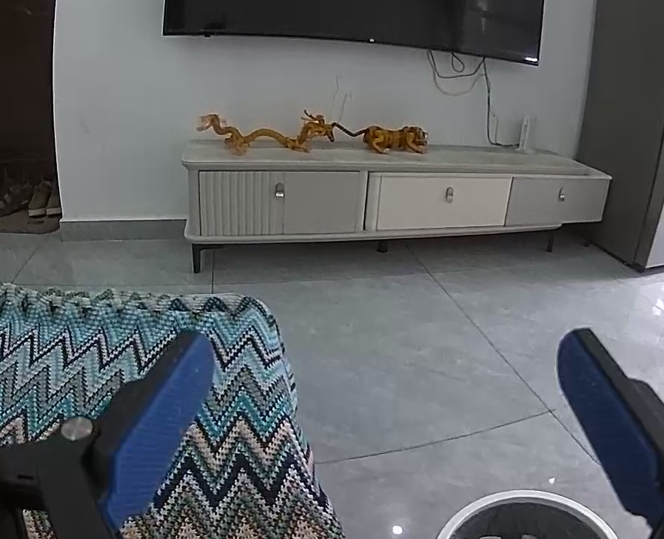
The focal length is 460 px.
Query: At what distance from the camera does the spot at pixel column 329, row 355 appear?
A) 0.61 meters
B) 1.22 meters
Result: B
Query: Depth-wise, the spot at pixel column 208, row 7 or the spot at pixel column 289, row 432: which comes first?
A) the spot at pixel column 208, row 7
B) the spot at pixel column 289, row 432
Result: B
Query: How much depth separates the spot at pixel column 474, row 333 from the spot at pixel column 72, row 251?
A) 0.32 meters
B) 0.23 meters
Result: A
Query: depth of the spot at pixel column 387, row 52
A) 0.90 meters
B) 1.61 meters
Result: B
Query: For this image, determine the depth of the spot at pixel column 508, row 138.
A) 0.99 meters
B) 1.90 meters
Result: B
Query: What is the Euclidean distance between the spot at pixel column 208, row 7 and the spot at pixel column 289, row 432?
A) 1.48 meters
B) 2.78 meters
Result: A
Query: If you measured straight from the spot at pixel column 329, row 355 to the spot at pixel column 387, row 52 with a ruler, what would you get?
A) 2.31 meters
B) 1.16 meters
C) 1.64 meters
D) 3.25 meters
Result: B
